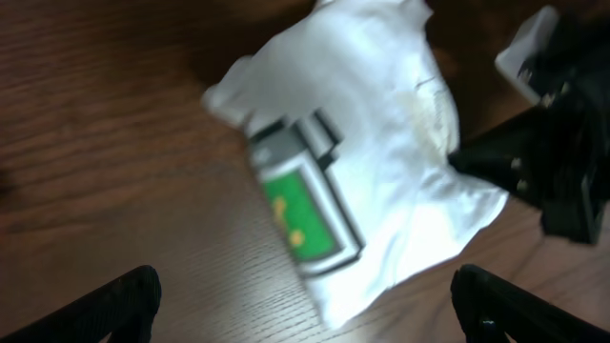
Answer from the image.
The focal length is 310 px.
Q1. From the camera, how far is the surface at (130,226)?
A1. 22.6 centimetres.

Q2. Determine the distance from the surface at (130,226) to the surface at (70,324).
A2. 18.5 centimetres.

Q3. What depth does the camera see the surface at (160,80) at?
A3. 22.6 centimetres.

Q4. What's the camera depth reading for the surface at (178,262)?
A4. 23.5 centimetres.

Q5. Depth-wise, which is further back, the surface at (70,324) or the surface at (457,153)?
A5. The surface at (457,153).

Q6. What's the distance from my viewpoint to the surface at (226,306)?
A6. 24.6 centimetres.

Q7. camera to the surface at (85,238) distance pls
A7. 21.9 centimetres.

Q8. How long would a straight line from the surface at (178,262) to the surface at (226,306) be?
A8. 5.2 centimetres.

